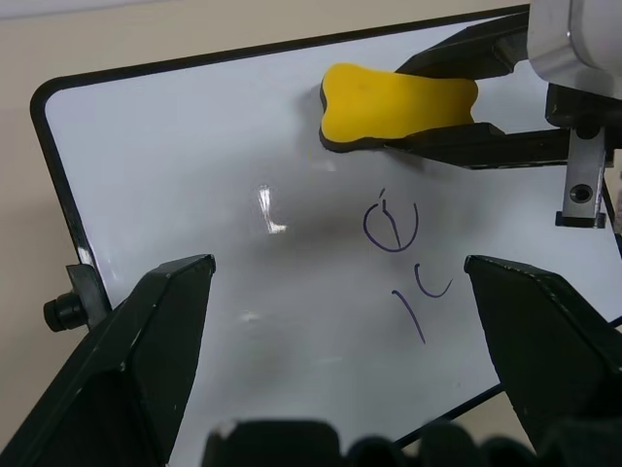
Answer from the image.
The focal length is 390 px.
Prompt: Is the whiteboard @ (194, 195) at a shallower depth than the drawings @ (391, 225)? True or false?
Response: true

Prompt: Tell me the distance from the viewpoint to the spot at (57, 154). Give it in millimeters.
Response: The camera is separated from the spot at (57, 154) by 143 mm.

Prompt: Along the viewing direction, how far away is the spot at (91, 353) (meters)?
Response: The z-distance from the camera to the spot at (91, 353) is 0.06 m.

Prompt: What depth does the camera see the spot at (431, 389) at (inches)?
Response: The camera sees the spot at (431, 389) at a depth of 8 in.

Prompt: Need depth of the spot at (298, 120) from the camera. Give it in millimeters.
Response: The z-distance from the camera to the spot at (298, 120) is 178 mm.

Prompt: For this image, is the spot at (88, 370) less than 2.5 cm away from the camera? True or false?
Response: false

